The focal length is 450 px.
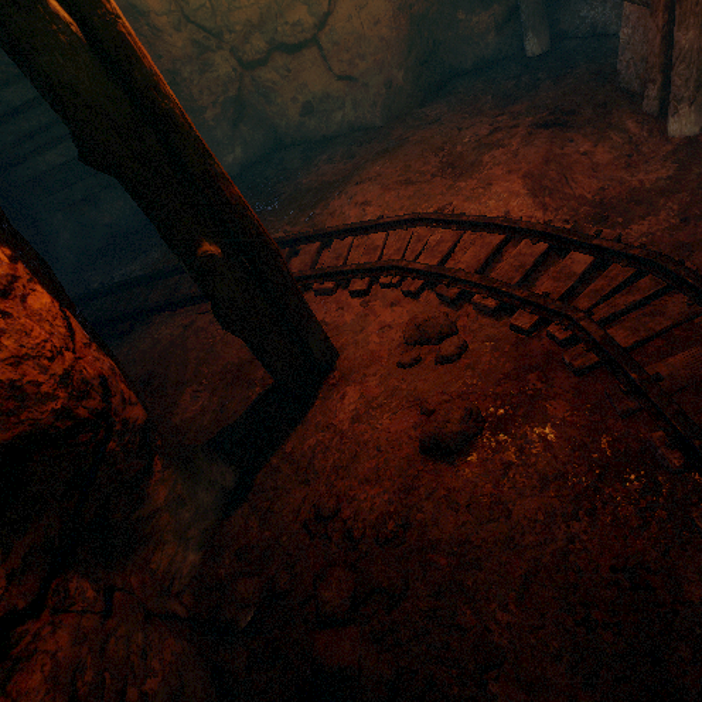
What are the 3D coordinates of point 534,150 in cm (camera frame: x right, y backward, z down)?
(188, -453, -204)

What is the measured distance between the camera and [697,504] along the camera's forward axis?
215cm

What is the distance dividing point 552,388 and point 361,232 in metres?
2.79

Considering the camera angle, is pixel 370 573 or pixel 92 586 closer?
pixel 92 586

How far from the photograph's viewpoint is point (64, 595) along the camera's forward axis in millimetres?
1988

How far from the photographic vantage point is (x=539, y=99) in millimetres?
5436

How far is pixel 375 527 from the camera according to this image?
2.62 metres

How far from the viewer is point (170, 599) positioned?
2.81 metres

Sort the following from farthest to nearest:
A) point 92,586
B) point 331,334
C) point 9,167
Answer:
point 9,167, point 331,334, point 92,586

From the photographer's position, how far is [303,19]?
6.29 m

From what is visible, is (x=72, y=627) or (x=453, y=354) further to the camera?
(x=453, y=354)

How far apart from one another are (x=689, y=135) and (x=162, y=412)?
18.2ft

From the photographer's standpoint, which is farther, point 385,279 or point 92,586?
point 385,279

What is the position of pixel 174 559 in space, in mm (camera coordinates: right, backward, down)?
(-1114, -2954, 1335)

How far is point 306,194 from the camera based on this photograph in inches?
254

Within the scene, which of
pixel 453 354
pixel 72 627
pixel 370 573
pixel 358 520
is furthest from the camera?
pixel 453 354

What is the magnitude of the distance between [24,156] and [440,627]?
8.10 m

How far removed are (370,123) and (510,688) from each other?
7.04m

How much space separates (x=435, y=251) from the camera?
13.8ft

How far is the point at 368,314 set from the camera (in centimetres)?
413

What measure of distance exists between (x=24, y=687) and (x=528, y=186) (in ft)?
15.5

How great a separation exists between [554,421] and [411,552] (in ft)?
3.83

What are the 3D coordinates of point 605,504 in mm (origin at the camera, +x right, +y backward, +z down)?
(1359, -2338, 818)
